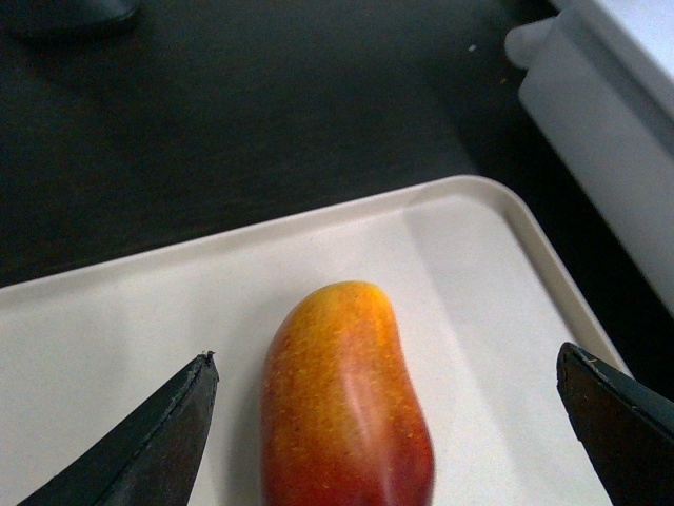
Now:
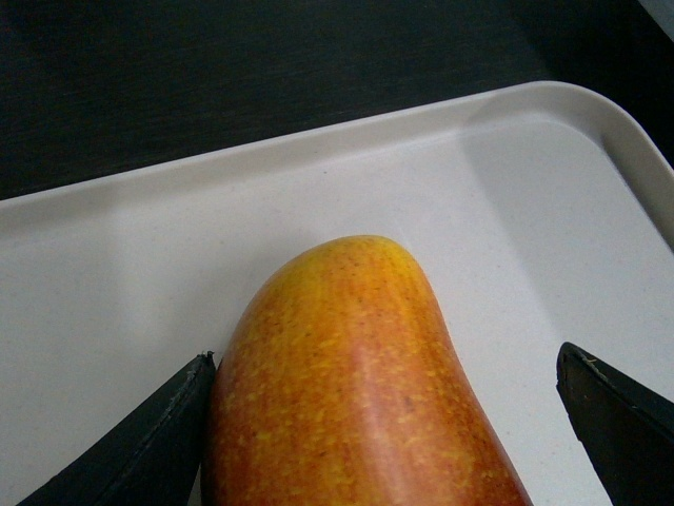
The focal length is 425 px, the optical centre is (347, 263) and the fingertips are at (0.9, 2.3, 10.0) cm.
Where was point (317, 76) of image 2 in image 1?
[308, 171]
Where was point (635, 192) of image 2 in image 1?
[524, 250]
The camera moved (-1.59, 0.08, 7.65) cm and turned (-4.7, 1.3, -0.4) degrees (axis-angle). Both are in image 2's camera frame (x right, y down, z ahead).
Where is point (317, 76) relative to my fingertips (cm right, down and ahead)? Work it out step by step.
In image 1: (308, 171)
Lens distortion: small
Corrected for the turn = (308, 171) rotated by (4.7, -1.3, 0.4) degrees = (298, 133)
Parallax in y = 133 - 76 = 57 px
Pixels from centre = 133 - 263 = -130 px
Depth = (focal length · move down - pixels from centre · move ahead) / parallax = (425 · 0.08 - (-130) · 7.65) / 57 = (34 - (-994.5)) / 57 = 1028.5 / 57 = 18.0 cm
Right of the camera = (x - centre x) · depth / focal length = (317 - 347) · 18.0 / 425 = -1.3 cm
Down from the camera = (y - centre y) · depth / focal length = (76 - 263) · 18.0 / 425 = -7.9 cm
From the fingertips = (right, down, depth) - fingertips = (-1.3, -7.9, 18.0) - (0.9, 2.3, 10.0) = (-2.2, -10.2, 8.0) cm
Between the fingers? no
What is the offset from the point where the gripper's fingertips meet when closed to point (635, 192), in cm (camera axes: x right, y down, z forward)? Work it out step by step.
In image 1: (524, 250)
Lens distortion: small
Corrected for the turn = (524, 250) rotated by (4.7, -1.3, 0.4) degrees = (514, 216)
Parallax in x = 514 - 635 = -121 px
Pixels from centre = 514 - 347 = 167 px
Depth = (focal length · move right - pixels from centre · move ahead) / parallax = (425 · (-1.59) - 167 · 7.65) / (-121) = (-675.75 - 1277.55) / (-121) = -1953.3 / (-121) = 16.1 cm
Right of the camera = (x - centre x) · depth / focal length = (635 - 347) · 16.1 / 425 = 10.9 cm
Down from the camera = (y - centre y) · depth / focal length = (192 - 263) · 16.1 / 425 = -2.7 cm
From the fingertips = (right, down, depth) - fingertips = (10.9, -2.7, 16.1) - (0.9, 2.3, 10.0) = (10.0, -5.0, 6.1) cm
Between the fingers? no
